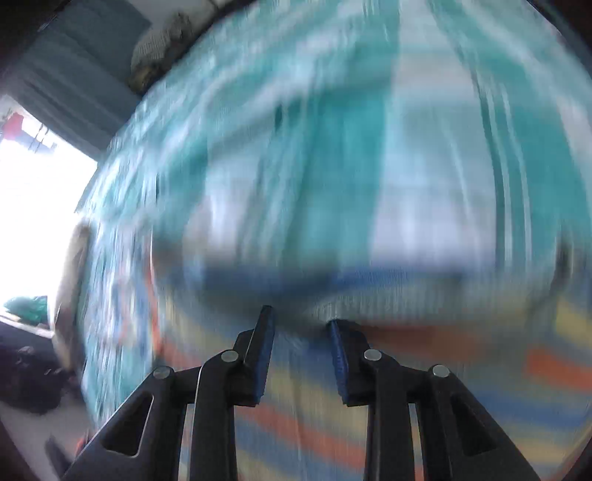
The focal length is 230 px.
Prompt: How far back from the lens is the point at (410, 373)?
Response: 69 millimeters

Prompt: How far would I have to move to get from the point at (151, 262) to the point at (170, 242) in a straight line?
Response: 33 millimeters

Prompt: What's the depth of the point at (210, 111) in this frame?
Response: 249 millimeters

